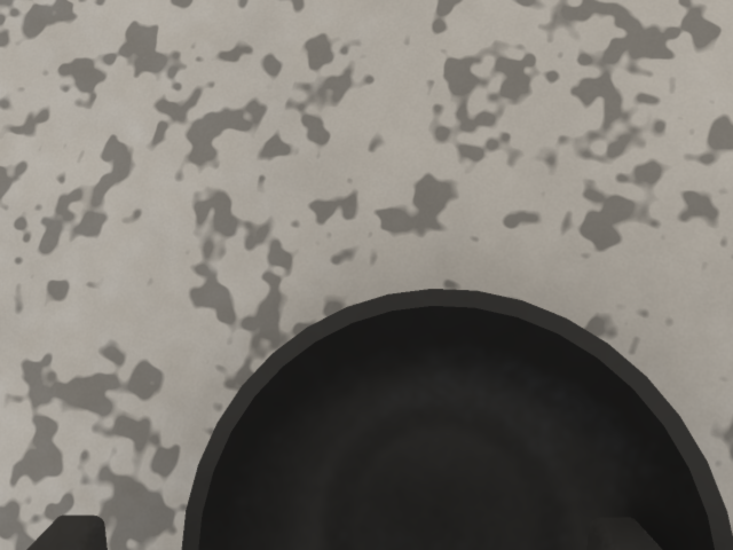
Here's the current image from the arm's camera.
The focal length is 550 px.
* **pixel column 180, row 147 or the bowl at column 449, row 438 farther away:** pixel column 180, row 147
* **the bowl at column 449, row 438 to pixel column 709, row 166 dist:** 8.1 centimetres
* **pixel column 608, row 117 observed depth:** 12.5 centimetres
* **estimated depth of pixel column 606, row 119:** 12.5 centimetres
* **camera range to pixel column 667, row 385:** 11.4 centimetres
